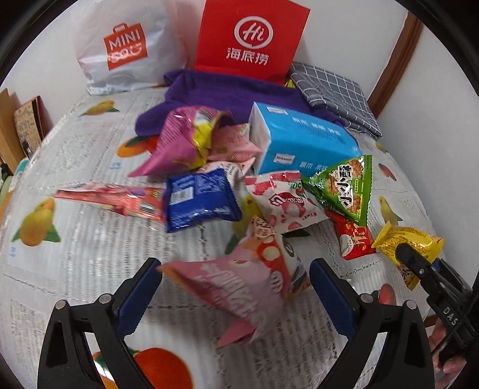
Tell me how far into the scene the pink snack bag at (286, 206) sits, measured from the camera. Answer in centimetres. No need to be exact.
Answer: 17 centimetres
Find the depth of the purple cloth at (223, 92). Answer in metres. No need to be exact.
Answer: 0.33 metres
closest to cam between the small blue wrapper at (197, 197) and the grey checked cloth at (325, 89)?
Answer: the small blue wrapper
